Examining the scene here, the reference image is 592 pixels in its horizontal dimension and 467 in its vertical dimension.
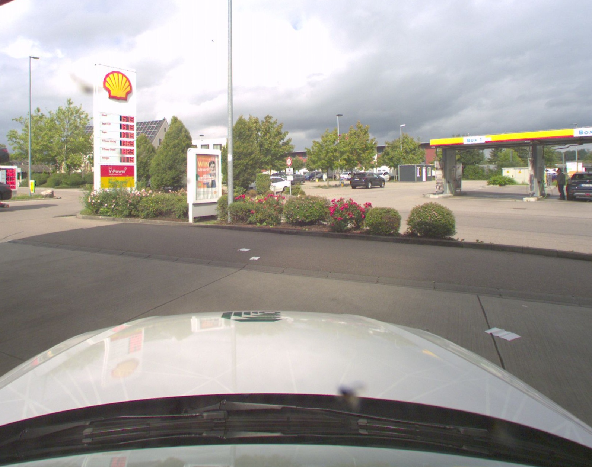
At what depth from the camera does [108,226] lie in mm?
11751

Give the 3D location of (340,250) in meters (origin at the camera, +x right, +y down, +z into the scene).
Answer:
(0.88, 0.31, 7.83)

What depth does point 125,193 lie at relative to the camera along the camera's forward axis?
571 inches

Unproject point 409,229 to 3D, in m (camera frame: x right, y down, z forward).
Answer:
(2.64, -0.15, 9.13)

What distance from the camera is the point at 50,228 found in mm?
11307

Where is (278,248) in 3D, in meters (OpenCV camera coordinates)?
(-0.41, 0.31, 7.92)

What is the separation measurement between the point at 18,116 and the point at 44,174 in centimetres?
1844

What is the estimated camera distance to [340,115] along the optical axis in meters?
40.9

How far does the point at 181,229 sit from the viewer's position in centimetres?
1089

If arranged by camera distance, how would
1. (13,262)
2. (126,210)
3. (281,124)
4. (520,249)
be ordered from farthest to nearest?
(281,124) → (126,210) → (520,249) → (13,262)

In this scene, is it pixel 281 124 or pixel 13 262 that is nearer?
pixel 13 262

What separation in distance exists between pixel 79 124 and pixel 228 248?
63506mm

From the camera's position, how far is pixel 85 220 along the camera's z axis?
44.6 feet

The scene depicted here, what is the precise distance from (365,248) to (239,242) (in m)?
2.88

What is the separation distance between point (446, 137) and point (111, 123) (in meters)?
20.3

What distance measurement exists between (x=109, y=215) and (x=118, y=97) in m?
6.15

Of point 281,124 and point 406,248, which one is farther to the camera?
point 281,124

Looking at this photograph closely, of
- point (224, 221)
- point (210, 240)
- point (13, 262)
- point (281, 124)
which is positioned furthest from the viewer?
point (281, 124)

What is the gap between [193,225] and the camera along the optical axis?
11.6 m

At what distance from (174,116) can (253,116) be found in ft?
26.0

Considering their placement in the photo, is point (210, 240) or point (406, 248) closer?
point (406, 248)

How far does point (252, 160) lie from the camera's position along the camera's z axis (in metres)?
26.1

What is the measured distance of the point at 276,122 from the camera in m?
31.9
